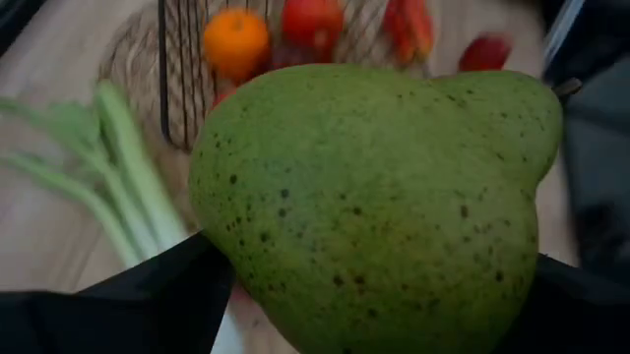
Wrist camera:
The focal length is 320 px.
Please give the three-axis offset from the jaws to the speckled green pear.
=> 0.1 cm to the right; 3.0 cm up; 4.2 cm back
